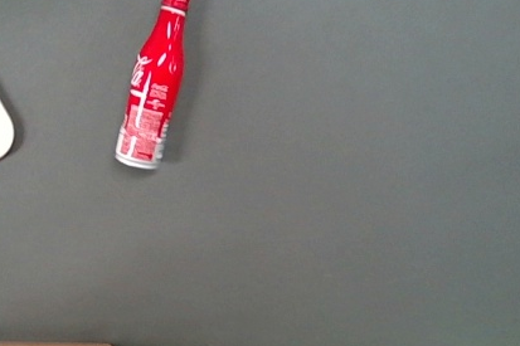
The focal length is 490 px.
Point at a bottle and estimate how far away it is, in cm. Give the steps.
Position in the image: (156, 77)
Opposite edges: (133, 72), (179, 84)
Size in pixels = sqrt((179 - 133)^2 + (84 - 72)^2) = 48 px
Actual size: about 4.9 cm
Distance from the camera = focal length * actual size / size in pixels = 490 * 4.9 / 48 = 50.0 cm
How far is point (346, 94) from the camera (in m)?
0.546
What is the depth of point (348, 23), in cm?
52.5
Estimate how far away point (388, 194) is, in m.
0.577
